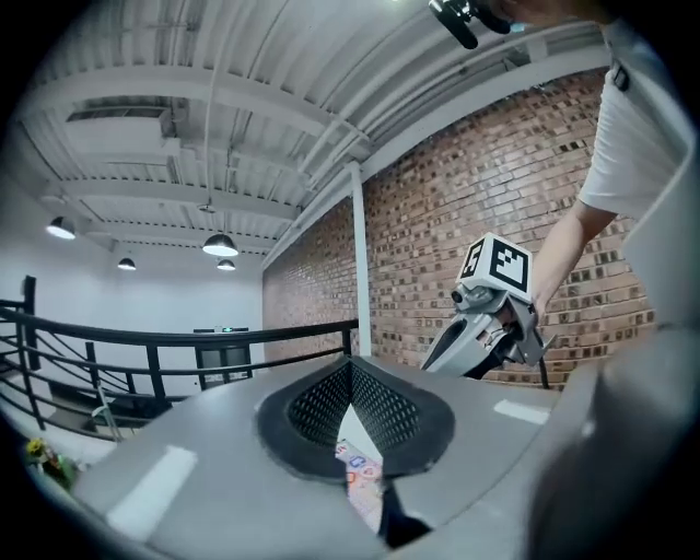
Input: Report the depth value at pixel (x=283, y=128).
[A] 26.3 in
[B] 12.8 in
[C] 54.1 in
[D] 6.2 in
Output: C
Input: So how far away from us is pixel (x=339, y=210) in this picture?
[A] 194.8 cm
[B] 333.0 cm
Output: A
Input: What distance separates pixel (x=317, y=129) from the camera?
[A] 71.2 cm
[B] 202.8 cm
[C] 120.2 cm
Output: C
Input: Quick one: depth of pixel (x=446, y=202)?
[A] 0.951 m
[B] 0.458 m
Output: A
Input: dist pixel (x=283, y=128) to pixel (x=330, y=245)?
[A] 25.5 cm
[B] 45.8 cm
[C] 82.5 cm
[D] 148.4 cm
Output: D
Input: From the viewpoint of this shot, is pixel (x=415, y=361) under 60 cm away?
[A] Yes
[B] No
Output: B
